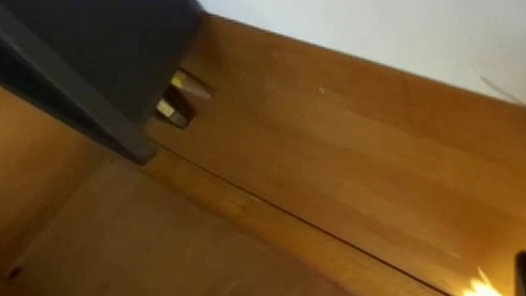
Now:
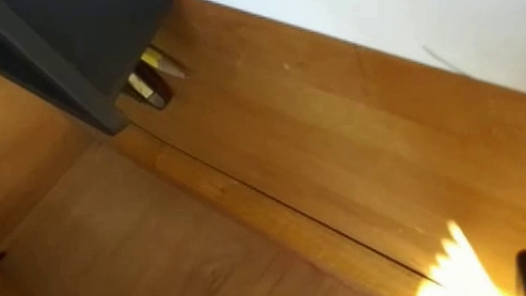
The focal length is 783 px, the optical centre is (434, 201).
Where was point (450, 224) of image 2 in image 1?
[488, 251]
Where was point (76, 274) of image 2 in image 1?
[92, 291]
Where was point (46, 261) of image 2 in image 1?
[61, 278]
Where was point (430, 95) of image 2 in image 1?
[485, 125]
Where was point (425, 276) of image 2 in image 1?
out of view
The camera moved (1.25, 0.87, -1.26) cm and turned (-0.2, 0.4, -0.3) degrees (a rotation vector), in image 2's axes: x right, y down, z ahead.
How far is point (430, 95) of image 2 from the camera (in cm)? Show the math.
Same point in image 1: (485, 125)
Lens distortion: small
Without the rotation = (485, 125) rotated by (0.2, -0.4, 0.3) degrees = (480, 123)
Disparity in x = 480 - 430 = 50 px
Pixels from centre = 480 - 434 = 46 px
Depth = (focal length · move right - pixels from centre · move ahead) / disparity = (783 · 1.25 - 46 · (-1.26)) / 50 = (978.75 - (-57.96)) / 50 = 1036.71 / 50 = 20.7 cm
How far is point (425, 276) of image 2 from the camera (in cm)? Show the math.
Same point in image 1: out of view, so can't triangulate
Depth ≈ 39.8 cm
